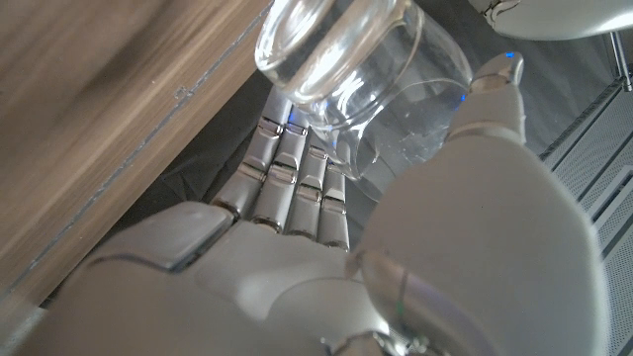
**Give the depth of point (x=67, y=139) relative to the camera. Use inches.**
5 inches

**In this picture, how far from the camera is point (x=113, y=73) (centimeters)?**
13 centimeters

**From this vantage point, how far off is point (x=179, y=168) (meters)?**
0.48 meters

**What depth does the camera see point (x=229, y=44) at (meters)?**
0.25 meters

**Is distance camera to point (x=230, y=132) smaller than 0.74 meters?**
Yes

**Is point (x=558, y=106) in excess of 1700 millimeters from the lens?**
No

